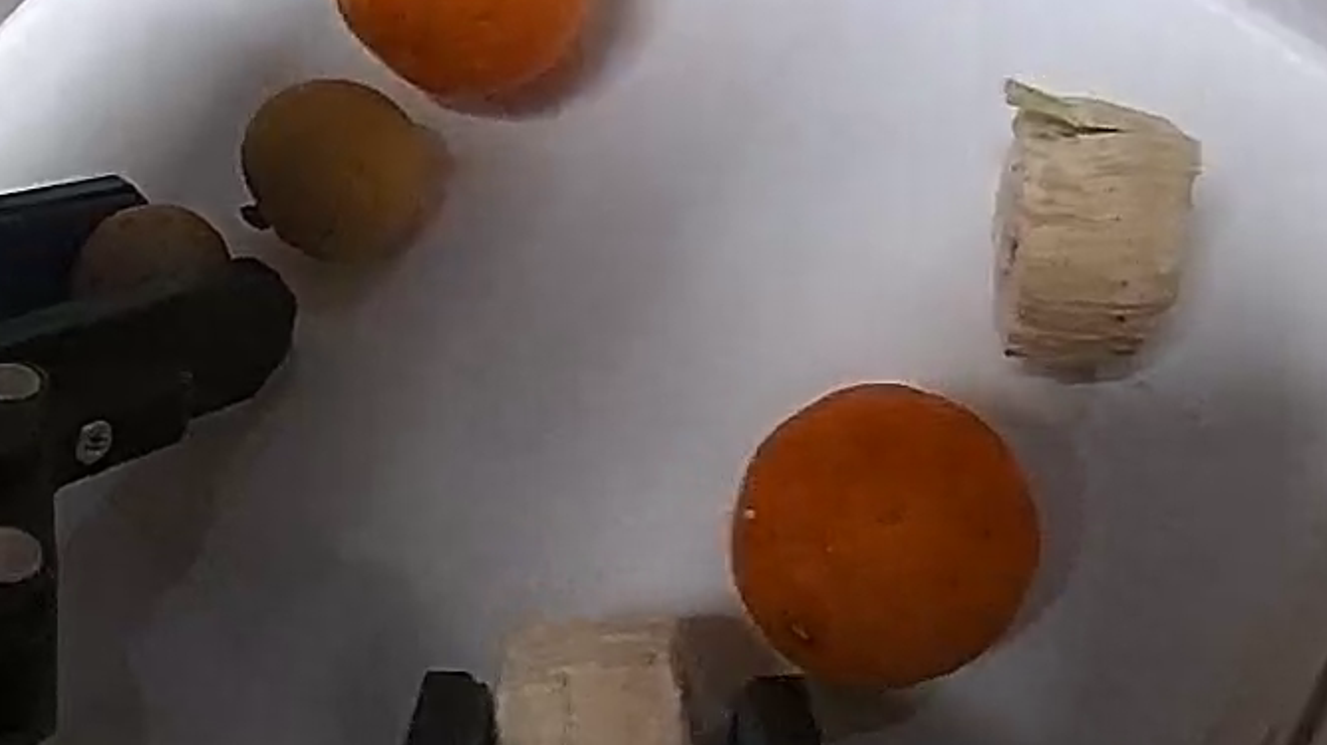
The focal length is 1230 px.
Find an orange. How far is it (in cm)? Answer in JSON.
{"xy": [881, 521], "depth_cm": 11.3}
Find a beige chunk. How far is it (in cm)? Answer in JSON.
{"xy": [592, 700], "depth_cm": 10.9}
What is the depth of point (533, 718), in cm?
11.0
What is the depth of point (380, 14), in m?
0.149
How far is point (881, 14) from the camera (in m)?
0.158
